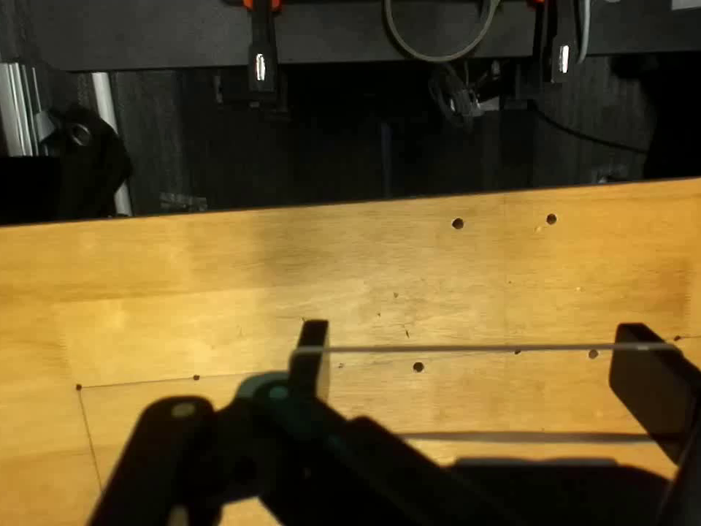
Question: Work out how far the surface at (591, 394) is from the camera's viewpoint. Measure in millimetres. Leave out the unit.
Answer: 485

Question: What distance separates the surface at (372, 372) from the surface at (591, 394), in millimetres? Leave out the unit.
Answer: 203

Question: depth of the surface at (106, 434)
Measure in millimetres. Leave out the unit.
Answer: 493

